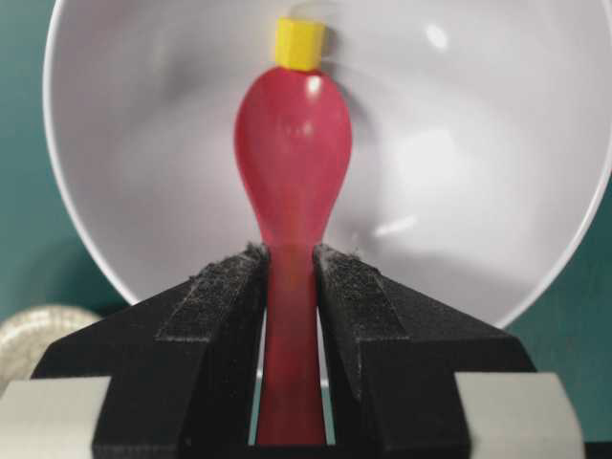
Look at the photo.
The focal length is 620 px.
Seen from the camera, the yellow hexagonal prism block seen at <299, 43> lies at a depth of 191 millimeters.
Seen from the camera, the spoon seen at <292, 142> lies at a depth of 178 millimeters.
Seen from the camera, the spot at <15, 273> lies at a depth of 248 millimeters.
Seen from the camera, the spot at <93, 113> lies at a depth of 178 millimeters.
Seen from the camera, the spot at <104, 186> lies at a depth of 182 millimeters.
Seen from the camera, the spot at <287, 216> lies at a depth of 162 millimeters.
